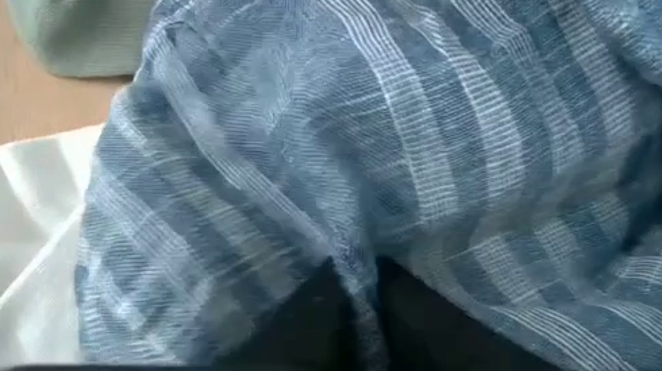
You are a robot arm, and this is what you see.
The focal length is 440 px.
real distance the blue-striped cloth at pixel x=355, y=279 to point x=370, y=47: 0.05 metres
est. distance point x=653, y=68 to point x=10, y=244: 0.18 metres
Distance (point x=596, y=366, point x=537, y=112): 0.06 metres
